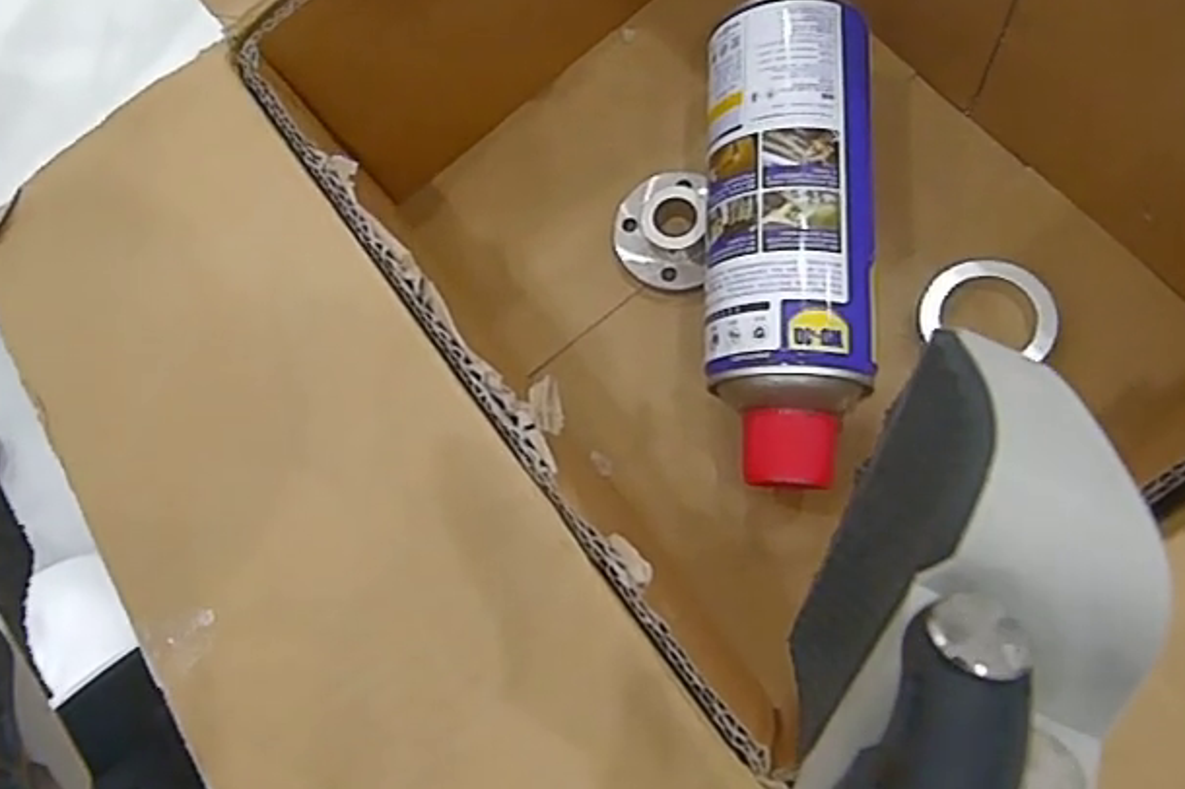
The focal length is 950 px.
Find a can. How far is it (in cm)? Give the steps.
Position in the image: (787, 61)
Edge pixels: (706, 240), (873, 240)
Apparent size = 873 − 706 = 167 px
Real size ≈ 6.2 cm
Distance from the camera = focal length × real size / apparent size = 950 × 6.2 / 167 = 35.3 cm
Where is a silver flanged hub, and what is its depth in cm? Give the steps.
Position in the image: (659, 232)
Edge pixels: (660, 173), (660, 290)
Apparent size = 290 − 173 = 117 px
Real size ≈ 5.4 cm
Distance from the camera = focal length × real size / apparent size = 950 × 5.4 / 117 = 43.8 cm
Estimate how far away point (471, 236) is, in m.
0.471
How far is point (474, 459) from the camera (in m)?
0.262
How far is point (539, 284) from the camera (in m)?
0.452
